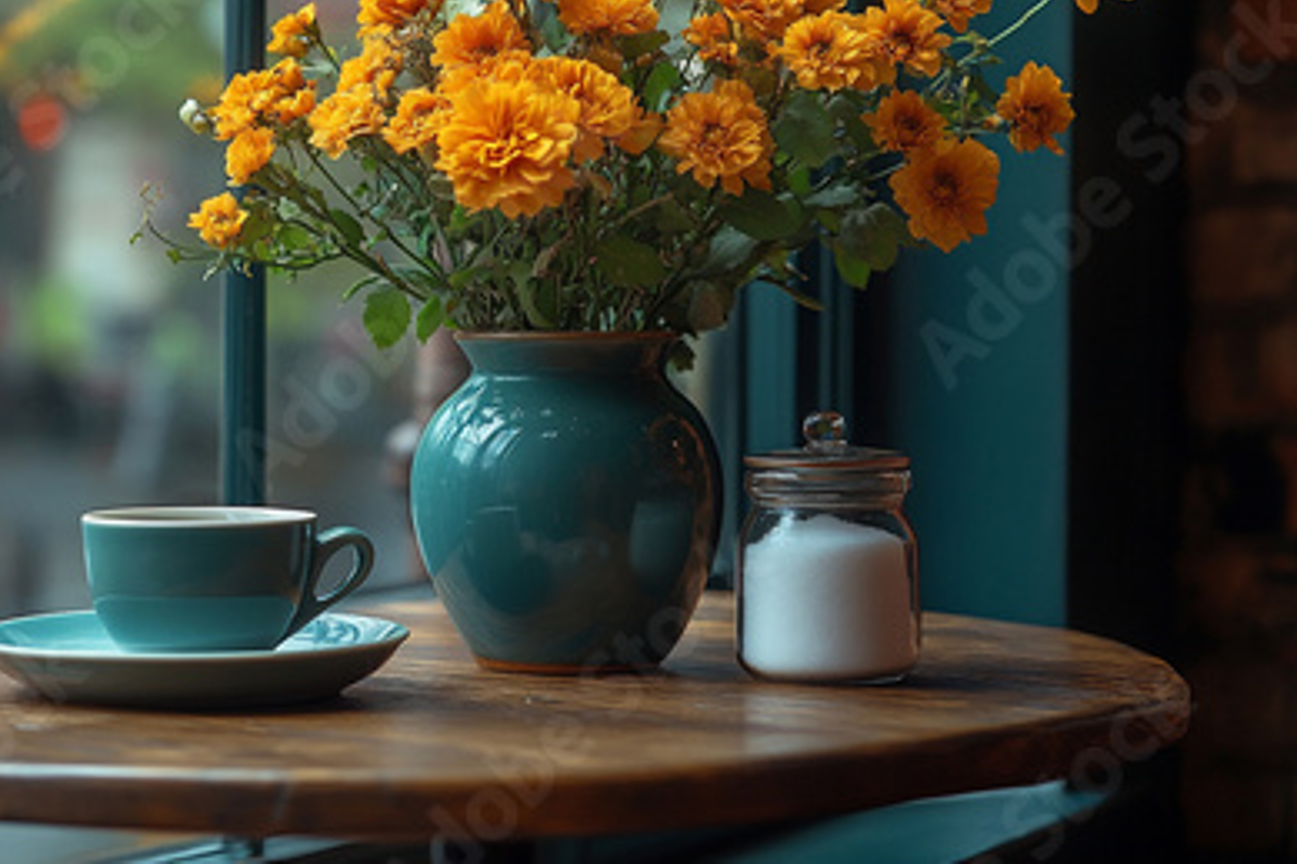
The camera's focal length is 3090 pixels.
Looking through the camera, the teal ceramic vase located at (568, 502) is about 4.0 ft away.
The image puts the glass sugar shaker located at (828, 562) at a depth of 4.0 ft.
The estimated depth of the shaker metal lid located at (828, 452) from the camera is 4.1 ft.
Looking through the camera, the wooden table top located at (468, 735) is about 3.6 ft away.
The distance separating the teal ceramic vase located at (568, 502) and the shaker metal lid located at (828, 452) is roughly 0.4 ft.
From the viewpoint of this photo, the teal saucer located at (188, 672) is 3.7 ft away.
